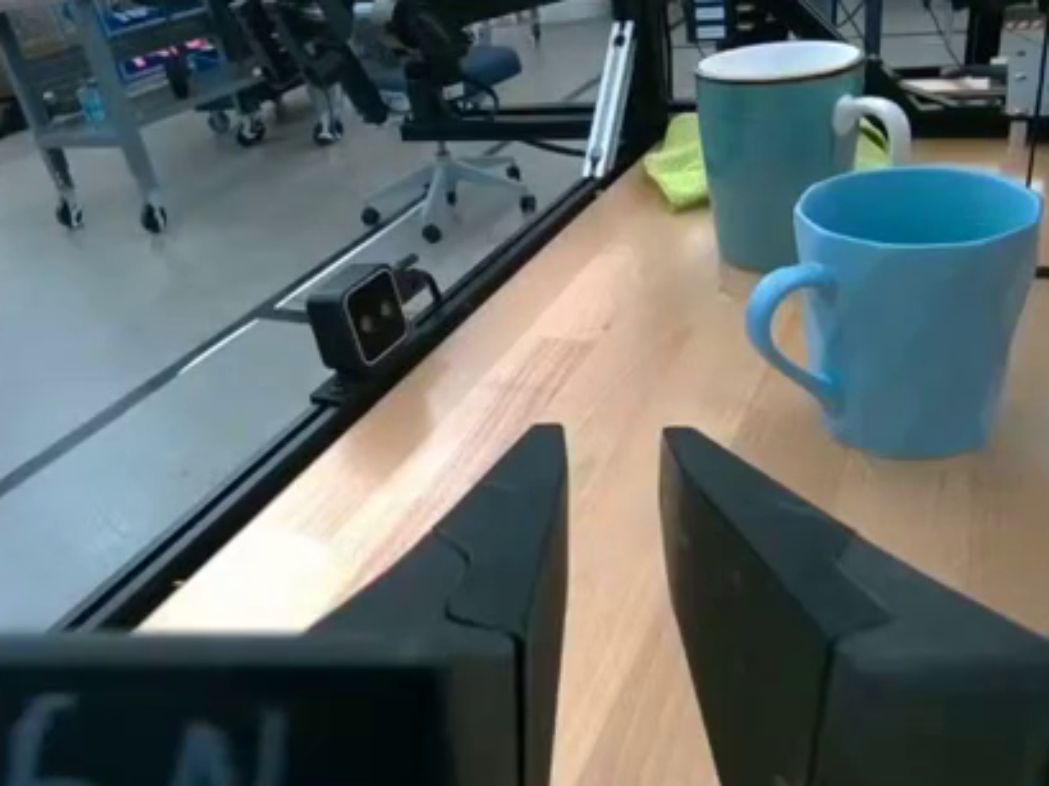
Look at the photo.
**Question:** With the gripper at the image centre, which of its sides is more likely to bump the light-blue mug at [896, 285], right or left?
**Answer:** Right.

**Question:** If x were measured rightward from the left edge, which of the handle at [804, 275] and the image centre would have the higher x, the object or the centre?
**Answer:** The object.

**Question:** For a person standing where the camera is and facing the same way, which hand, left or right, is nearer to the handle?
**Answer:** Right.

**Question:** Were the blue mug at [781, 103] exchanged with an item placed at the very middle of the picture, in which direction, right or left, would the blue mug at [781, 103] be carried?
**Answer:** Left.

